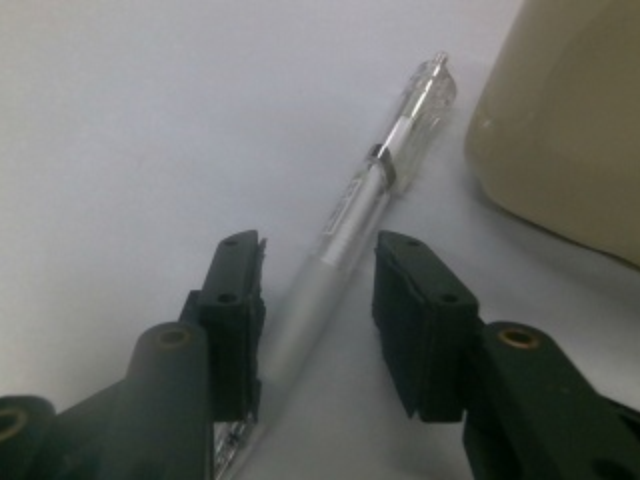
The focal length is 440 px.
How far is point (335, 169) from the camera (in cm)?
13.4
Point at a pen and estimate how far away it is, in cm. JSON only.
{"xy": [385, 175], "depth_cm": 12.1}
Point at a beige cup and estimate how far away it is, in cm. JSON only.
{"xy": [585, 143], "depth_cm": 9.0}
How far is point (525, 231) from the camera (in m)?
0.12
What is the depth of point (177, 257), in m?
0.12
